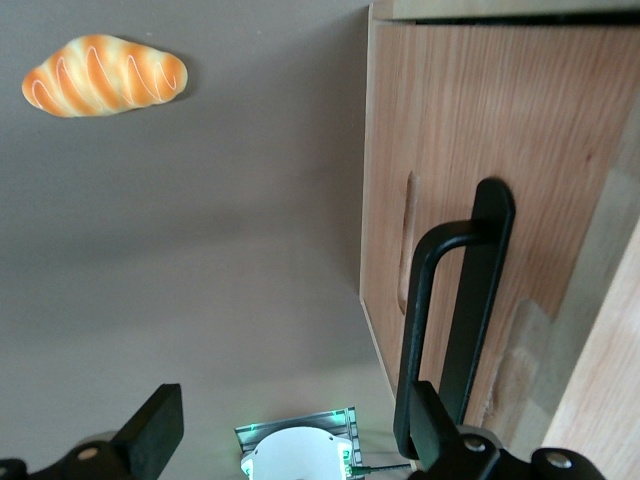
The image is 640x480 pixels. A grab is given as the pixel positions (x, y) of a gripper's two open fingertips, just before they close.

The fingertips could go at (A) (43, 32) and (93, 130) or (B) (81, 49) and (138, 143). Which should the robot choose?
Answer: A

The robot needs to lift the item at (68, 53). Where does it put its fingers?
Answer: [[85, 20], [129, 122]]

